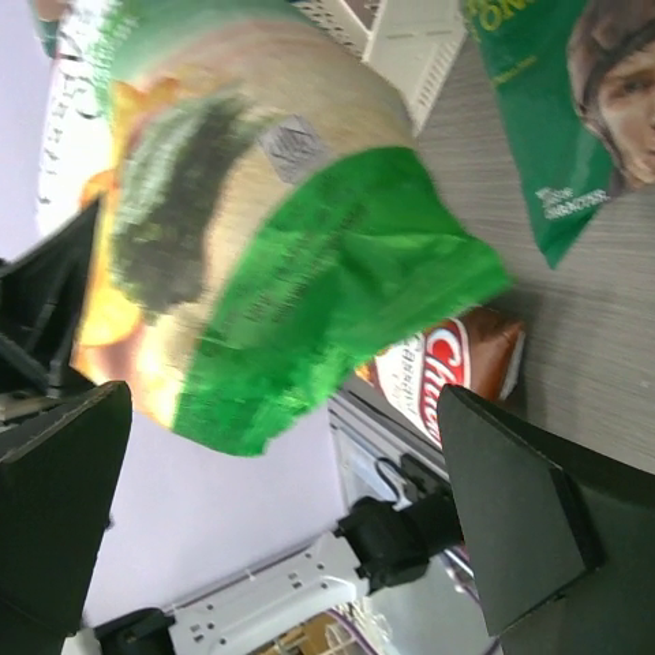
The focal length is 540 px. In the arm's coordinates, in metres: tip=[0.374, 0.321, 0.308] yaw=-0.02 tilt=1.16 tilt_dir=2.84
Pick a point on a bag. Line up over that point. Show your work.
Bag: pixel (609, 85)
Where the gripper would land: (316, 380)
Gap right in the image ≈ -0.074 m (measured in the arm's xy plane; from this camera angle, the point appears right of the landing spot)
Gap up in the image ≈ 0.054 m
Image right, in the arm's axes = (cos(yaw), sin(yaw)) = (cos(-0.02), sin(-0.02)) = (1.000, -0.020)
Image up, in the arm's axes = (-sin(yaw), cos(yaw)) = (0.020, 1.000)
Move = gap right × image right + gap up × image up = -0.074 × (1.000, -0.020) + 0.054 × (0.020, 1.000) = (-0.073, 0.055) m
New position = tip + move = (0.374, 0.321) + (-0.073, 0.055) = (0.301, 0.376) m
Length of the move = √((-0.073)² + 0.055²) = 0.091 m
Lined up to begin with (within 0.02 m)? 0.091 ≥ 0.02, so no
